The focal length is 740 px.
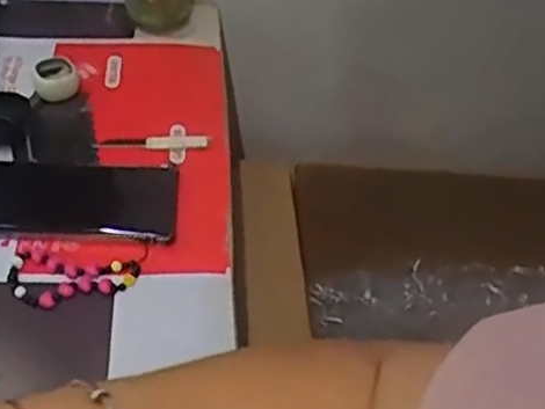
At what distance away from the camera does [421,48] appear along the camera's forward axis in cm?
78.4

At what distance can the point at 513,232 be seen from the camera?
905mm

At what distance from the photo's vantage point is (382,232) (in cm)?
89.3

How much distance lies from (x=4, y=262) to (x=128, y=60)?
250 mm

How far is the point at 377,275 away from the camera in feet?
3.122

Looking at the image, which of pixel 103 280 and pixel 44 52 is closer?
pixel 103 280

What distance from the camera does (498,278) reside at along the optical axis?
3.102 ft

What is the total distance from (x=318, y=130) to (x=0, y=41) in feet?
1.382

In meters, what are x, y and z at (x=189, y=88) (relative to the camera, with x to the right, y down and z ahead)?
(-0.076, -0.107, 0.681)

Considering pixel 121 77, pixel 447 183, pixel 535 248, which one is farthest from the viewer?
pixel 535 248

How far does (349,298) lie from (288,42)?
0.314 metres

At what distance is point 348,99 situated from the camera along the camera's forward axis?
2.914 feet

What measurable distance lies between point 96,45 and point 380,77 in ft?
1.040

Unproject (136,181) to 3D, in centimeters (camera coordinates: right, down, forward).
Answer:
(-11.1, -1.9, 60.1)

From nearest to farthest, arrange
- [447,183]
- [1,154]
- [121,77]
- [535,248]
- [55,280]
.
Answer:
[55,280]
[1,154]
[121,77]
[447,183]
[535,248]

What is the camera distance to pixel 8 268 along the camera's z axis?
52.8 cm

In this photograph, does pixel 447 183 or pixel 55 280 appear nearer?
pixel 55 280

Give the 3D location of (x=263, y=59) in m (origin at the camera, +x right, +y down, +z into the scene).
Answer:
(-0.010, -0.165, 0.842)

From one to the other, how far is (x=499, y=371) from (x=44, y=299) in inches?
12.45

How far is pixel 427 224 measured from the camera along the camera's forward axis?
0.882m

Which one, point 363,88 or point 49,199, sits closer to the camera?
point 49,199

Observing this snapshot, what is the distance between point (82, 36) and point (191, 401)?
49.1 centimetres

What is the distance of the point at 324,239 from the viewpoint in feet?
2.952
